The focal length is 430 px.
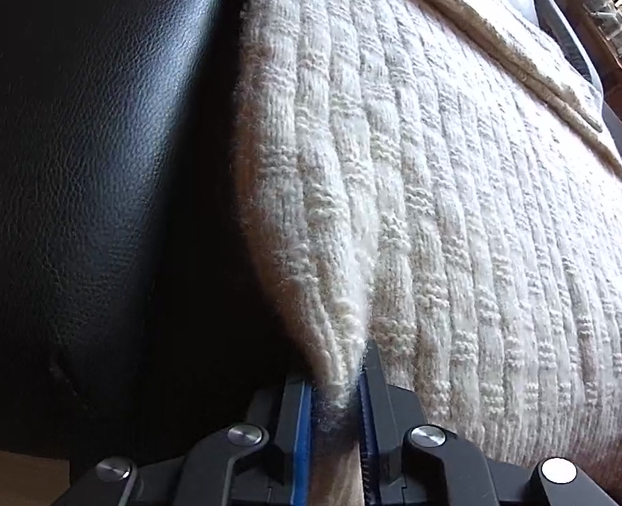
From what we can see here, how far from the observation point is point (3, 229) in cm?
10.3

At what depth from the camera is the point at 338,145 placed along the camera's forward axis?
0.503 feet

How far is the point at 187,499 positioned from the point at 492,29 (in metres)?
0.35

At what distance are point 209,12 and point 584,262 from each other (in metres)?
0.26

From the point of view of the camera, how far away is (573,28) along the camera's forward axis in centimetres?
119.7

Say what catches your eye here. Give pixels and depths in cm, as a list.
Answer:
- black leather seat [5, 85]: 11.7 cm
- cream knit sweater [436, 168]: 17.9 cm

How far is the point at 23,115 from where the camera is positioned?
0.12 m

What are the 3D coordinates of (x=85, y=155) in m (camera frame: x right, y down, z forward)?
(-0.075, -0.031, 0.125)

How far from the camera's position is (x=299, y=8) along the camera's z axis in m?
0.18

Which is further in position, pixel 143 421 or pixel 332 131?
pixel 332 131

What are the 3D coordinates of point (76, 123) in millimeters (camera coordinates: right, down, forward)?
(-81, -43, 127)

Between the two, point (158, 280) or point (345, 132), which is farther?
point (345, 132)

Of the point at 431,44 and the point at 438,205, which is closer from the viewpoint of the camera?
the point at 438,205

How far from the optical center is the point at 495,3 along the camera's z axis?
33.4cm

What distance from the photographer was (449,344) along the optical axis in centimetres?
14.2

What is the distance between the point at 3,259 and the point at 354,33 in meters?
0.18

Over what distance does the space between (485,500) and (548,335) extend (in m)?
0.14

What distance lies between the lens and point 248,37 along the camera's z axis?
0.16m
